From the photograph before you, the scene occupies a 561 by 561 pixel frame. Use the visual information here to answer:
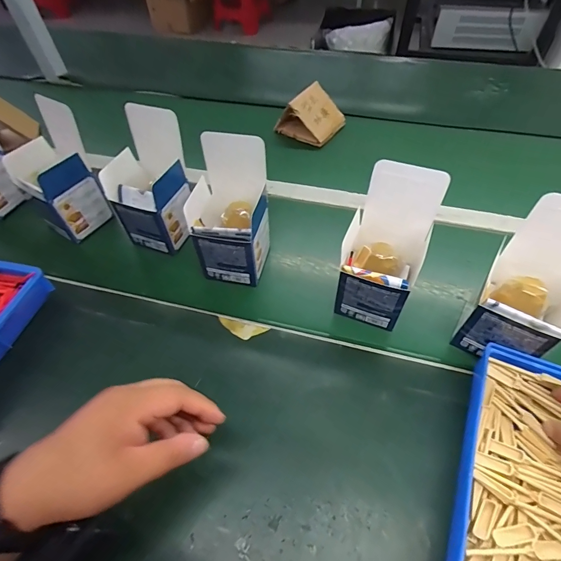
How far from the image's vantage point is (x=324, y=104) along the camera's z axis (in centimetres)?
71.7

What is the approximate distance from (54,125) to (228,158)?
333mm

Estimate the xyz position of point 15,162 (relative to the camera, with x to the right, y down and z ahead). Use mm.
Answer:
(-384, -170, 505)

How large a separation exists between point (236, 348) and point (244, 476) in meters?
0.145

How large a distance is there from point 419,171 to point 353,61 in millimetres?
824

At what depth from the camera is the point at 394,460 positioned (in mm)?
372

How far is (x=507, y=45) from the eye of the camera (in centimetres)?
172.0

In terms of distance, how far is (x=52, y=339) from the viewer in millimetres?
444

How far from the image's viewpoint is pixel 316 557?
0.317 m

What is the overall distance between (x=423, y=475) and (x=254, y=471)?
6.89 inches

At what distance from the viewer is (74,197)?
53.2 centimetres

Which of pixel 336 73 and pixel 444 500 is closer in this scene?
pixel 444 500

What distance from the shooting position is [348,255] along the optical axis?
418mm

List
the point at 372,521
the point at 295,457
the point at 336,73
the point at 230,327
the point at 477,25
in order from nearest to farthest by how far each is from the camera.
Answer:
the point at 372,521
the point at 295,457
the point at 230,327
the point at 336,73
the point at 477,25

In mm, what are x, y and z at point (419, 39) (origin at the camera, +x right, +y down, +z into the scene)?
(810, -1401, 2036)

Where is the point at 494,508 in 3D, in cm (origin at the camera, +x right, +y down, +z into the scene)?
(19.1, 20.4, 31.2)

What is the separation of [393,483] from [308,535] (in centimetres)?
10.0

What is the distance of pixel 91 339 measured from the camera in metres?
0.442

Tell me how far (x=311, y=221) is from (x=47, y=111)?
45.1 cm

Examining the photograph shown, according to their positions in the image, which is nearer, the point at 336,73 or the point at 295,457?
the point at 295,457

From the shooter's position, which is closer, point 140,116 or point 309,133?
point 140,116

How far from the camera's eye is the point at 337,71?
1004 millimetres

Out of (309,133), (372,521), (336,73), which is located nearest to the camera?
(372,521)
